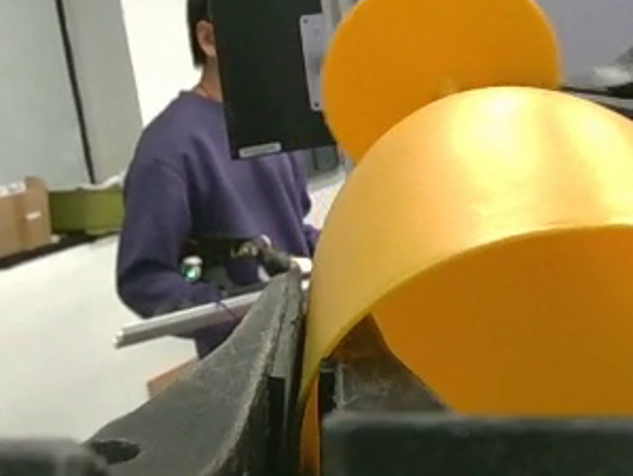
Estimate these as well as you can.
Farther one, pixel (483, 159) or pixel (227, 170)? pixel (227, 170)
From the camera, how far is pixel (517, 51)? 9.8 inches
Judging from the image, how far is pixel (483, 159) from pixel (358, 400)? 1.9 inches
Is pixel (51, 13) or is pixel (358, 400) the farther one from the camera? pixel (51, 13)
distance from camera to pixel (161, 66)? 148.0 inches
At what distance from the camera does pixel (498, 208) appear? 4.2 inches
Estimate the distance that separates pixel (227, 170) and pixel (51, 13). 97.3 inches
